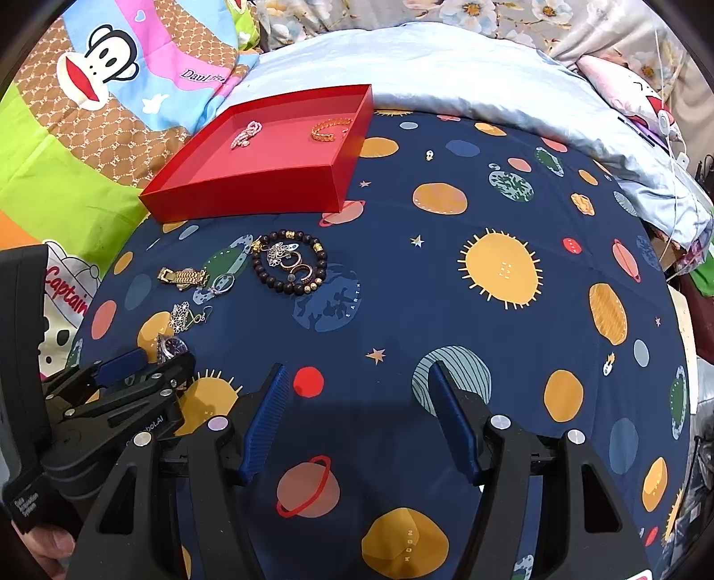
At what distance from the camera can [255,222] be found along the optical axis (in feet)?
0.779

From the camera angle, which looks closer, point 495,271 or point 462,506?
point 462,506

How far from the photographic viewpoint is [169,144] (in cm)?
31.3

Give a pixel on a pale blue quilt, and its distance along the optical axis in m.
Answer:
(491, 89), 0.325 m

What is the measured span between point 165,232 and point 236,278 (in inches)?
5.75

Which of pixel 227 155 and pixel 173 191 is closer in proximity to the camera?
pixel 173 191

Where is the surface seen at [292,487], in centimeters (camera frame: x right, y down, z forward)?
(-3.7, 10.7, 13.0)

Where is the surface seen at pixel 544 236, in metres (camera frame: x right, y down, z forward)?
(0.164, -0.056, 0.200)

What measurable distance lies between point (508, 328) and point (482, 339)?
0.021m

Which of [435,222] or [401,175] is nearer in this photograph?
[435,222]

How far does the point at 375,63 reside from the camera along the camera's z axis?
1.353ft

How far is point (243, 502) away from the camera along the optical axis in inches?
4.86

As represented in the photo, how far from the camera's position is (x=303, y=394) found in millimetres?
159

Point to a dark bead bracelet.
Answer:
(290, 261)

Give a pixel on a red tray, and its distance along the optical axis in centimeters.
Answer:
[249, 196], 22.2 centimeters

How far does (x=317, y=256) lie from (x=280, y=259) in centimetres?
3.1

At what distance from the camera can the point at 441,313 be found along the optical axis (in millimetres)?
176

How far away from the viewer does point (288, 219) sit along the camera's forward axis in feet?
0.763

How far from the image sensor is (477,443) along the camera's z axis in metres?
0.063

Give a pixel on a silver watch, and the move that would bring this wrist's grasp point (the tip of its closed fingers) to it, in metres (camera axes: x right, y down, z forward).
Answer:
(171,346), offset (-0.140, -0.002, 0.040)

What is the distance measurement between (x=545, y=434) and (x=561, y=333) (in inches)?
2.85
